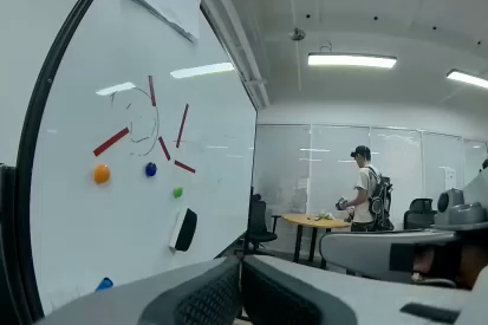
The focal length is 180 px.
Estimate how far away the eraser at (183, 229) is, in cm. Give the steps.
True span ≈ 11.5 cm
Edge pixels: (177, 251), (190, 209)
Span in the image = √((190 − 177)² + (251 − 209)²) = 44 px
Distance = focal length × true span / span in the image = 180 × 11.5 / 44 = 47.0 cm
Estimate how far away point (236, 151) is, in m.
0.92
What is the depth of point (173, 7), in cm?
34.4
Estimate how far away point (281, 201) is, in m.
3.21
